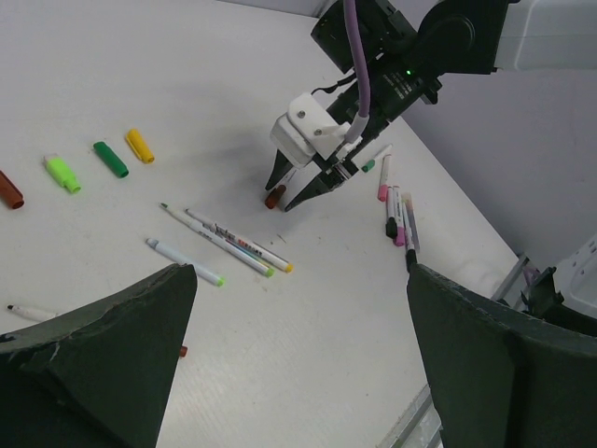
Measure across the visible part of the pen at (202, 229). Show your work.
Real size: about 13.5 cm
Edge pixels: (161, 203), (272, 274)
Size in the image = sqrt((272 - 161)^2 + (274 - 203)^2) = 132 px
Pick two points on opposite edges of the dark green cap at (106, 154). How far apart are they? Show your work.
Real size: about 4.5 cm
Edge pixels: (95, 143), (126, 176)
Size in the image = sqrt((126 - 95)^2 + (176 - 143)^2) = 45 px
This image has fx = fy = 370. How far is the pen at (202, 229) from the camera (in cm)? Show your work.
Distance from the camera = focal length * real size / size in the image = 370 * 13.5 / 132 = 37.8 cm
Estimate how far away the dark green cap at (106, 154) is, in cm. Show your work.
Distance from the camera = focal length * real size / size in the image = 370 * 4.5 / 45 = 37.0 cm
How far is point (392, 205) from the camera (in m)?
0.570
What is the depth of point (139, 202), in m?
0.362
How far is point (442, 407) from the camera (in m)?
0.111
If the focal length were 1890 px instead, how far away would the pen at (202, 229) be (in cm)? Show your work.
Distance from the camera = focal length * real size / size in the image = 1890 * 13.5 / 132 = 193.3 cm
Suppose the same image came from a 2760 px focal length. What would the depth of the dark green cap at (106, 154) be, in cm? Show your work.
Distance from the camera = focal length * real size / size in the image = 2760 * 4.5 / 45 = 276.0 cm
